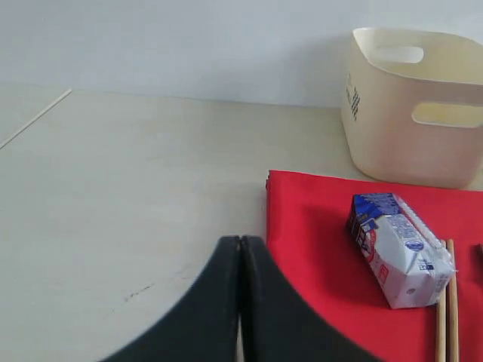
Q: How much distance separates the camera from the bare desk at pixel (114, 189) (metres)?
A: It's roughly 0.452 metres from the lens.
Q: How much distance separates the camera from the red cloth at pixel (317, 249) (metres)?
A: It's roughly 0.368 metres from the lens.
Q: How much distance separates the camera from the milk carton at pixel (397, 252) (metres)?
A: It's roughly 0.312 metres from the lens.
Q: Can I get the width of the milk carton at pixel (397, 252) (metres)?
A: I'd say 0.061 metres.
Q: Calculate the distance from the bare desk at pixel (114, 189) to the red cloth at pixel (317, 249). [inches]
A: 9.8 inches
